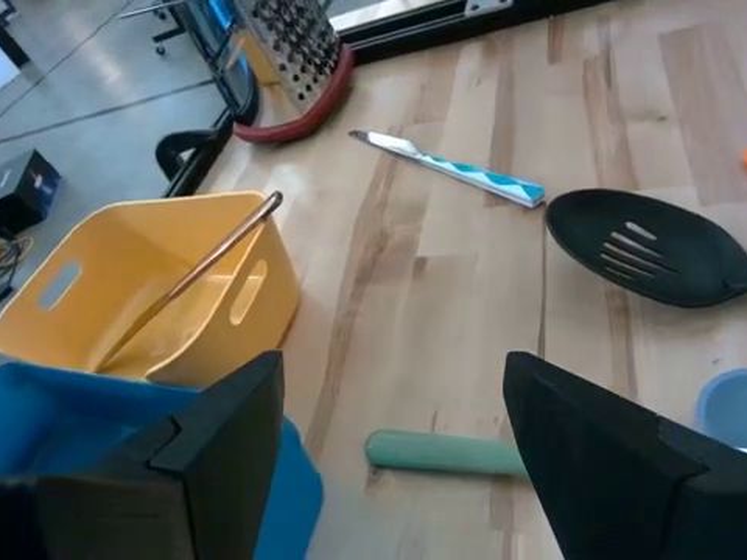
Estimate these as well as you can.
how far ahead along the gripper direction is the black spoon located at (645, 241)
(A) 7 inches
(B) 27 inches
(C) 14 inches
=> A
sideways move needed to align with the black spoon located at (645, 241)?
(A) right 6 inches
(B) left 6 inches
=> A
